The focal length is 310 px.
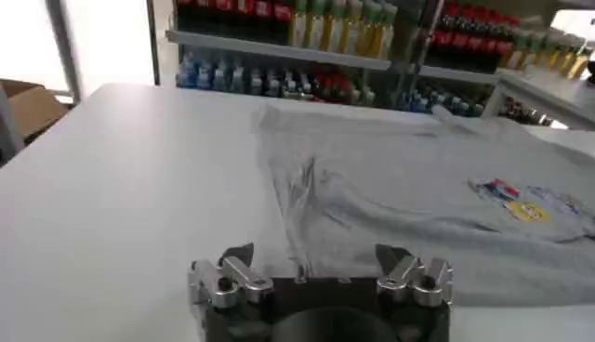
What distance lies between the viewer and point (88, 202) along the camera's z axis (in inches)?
10.50

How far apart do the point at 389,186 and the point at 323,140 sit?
11.7 centimetres

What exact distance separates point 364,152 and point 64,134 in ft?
1.204

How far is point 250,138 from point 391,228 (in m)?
0.214

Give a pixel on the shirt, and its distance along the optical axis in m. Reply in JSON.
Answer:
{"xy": [418, 186], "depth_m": 0.374}

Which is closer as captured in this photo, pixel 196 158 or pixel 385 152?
pixel 196 158

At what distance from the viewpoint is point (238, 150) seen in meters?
0.379

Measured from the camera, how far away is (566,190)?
426 millimetres

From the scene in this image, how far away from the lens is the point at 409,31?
1169 mm

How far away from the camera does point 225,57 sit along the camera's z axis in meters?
1.361

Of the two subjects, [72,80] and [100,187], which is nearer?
[100,187]

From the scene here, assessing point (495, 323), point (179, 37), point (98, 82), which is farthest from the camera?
point (98, 82)

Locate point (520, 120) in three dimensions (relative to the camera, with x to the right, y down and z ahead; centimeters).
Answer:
(112.2, -27.6, 153.9)

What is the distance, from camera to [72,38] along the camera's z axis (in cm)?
163.0

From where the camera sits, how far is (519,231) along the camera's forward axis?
32.5 cm

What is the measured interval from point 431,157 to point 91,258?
0.420 m

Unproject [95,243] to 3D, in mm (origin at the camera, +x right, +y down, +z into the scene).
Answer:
(-155, 52, 232)

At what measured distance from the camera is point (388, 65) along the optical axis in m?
1.284
